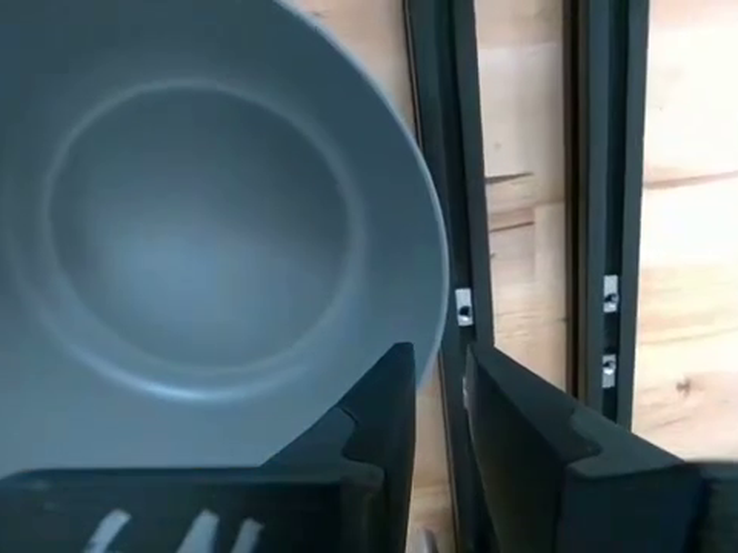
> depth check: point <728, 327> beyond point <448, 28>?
yes
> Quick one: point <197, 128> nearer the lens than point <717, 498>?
no
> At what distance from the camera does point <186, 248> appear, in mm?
about 182 mm
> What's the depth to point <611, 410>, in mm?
about 196 mm
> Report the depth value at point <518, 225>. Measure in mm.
about 188 mm
